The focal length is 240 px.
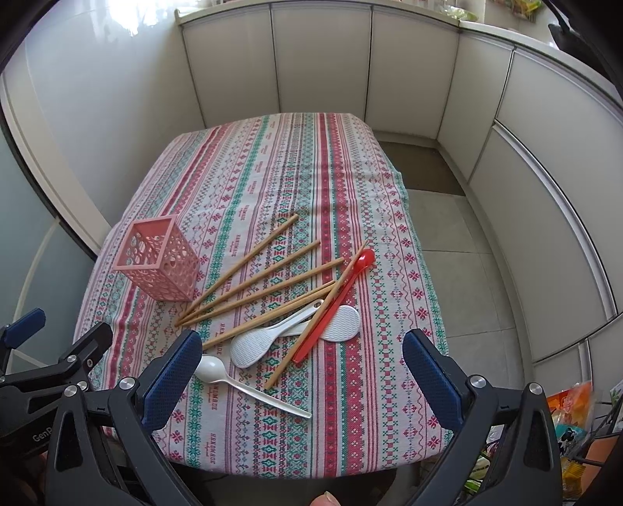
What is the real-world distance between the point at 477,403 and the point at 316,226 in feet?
1.10

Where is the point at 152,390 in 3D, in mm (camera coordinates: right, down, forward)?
(-54, 46, 64)

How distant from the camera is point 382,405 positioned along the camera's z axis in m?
0.23

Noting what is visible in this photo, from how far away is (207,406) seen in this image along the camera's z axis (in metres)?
0.23

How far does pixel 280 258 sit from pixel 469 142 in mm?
938

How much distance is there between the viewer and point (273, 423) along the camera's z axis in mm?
223

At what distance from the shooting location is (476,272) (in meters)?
0.66

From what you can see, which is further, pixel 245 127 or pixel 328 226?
pixel 245 127

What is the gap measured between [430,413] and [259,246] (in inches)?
12.70

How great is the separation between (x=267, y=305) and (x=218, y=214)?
7.61 inches

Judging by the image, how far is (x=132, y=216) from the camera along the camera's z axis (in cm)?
40.9

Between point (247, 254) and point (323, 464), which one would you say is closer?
point (323, 464)

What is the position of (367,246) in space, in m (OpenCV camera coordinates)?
(0.093, -0.024, 0.346)

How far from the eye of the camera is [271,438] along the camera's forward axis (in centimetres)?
21.3

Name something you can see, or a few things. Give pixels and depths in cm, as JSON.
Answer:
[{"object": "white spoon", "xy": [212, 368], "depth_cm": 24.8}, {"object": "red long-handled spoon", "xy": [335, 308], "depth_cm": 29.3}]

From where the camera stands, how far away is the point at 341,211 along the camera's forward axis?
15.05 inches

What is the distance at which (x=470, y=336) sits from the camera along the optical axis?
0.55m

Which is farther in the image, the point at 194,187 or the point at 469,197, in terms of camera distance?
the point at 469,197
